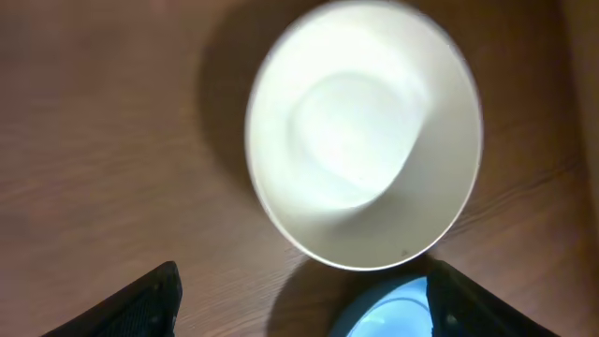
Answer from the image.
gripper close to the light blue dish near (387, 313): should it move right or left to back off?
Left
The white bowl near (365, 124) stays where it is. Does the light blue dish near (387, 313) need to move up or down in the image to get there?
Up
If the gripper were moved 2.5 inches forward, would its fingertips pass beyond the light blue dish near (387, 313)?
No
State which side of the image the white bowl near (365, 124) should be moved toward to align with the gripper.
Left
